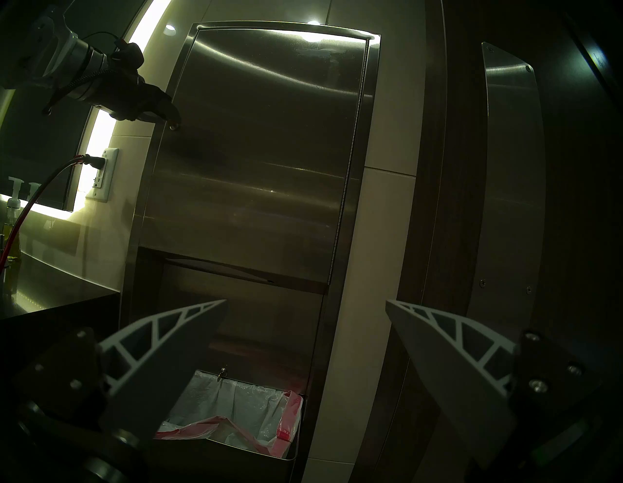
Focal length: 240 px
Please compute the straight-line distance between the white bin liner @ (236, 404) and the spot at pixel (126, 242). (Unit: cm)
42.5
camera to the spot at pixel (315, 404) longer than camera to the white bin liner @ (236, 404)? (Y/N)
N.
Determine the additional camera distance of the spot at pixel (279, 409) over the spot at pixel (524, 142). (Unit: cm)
29.2
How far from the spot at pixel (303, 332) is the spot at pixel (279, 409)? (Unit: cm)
20.1
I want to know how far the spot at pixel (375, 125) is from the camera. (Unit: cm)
43.6
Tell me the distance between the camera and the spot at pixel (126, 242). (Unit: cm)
45.2
